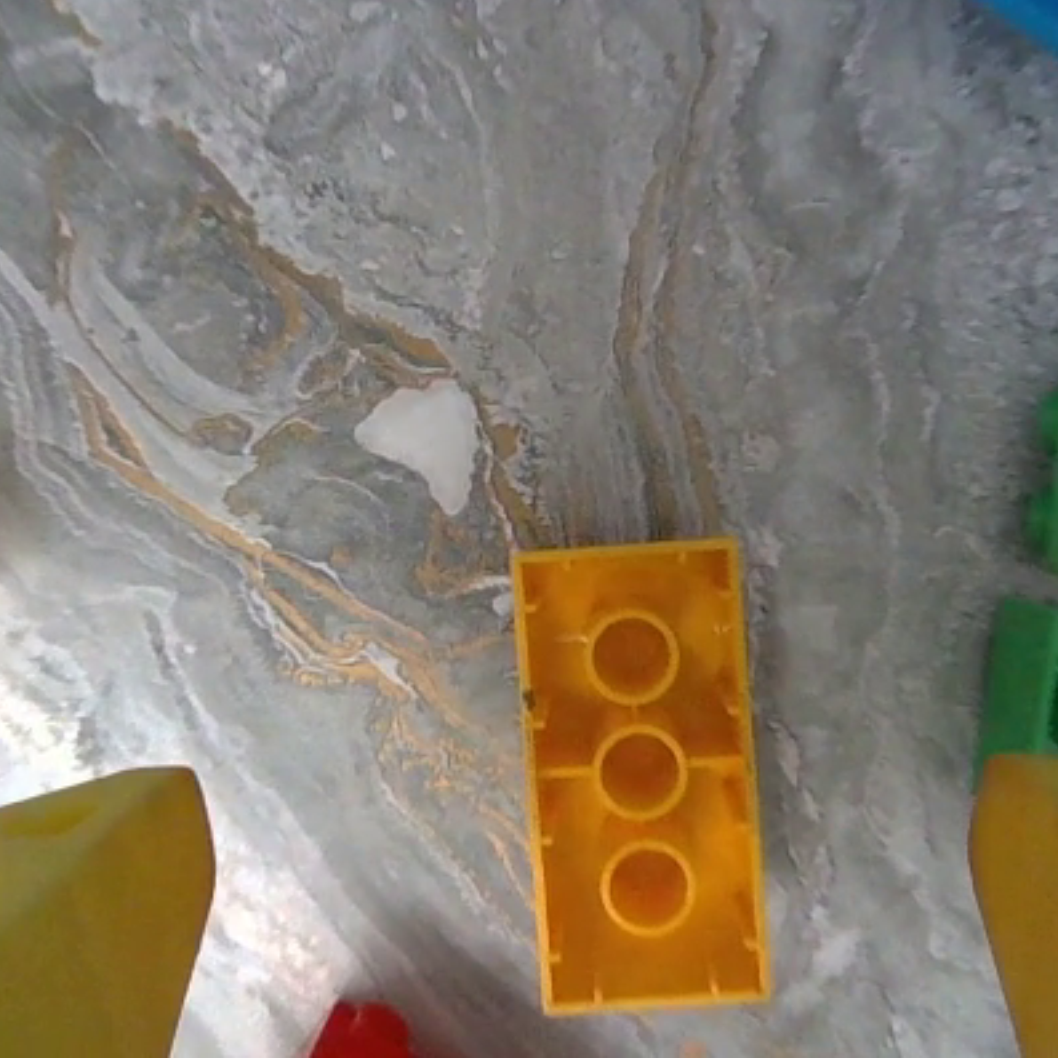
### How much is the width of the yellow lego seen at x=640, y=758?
The width of the yellow lego seen at x=640, y=758 is 0.031 m.

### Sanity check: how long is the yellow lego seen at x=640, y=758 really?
Tip to tip, the yellow lego seen at x=640, y=758 measures about 0.063 m.

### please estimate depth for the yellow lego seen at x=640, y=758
The distance between the lens and the yellow lego seen at x=640, y=758 is 0.147 m.

